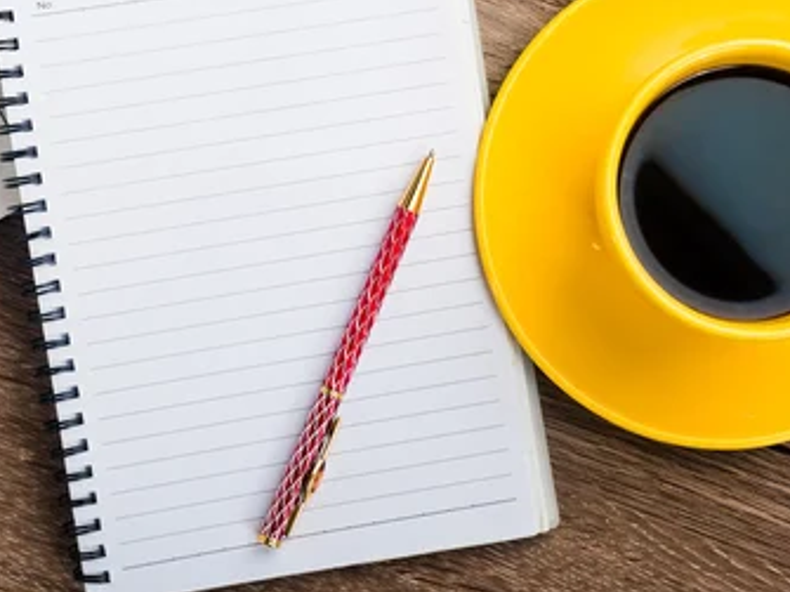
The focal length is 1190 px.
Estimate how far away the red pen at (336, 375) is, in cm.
52.7
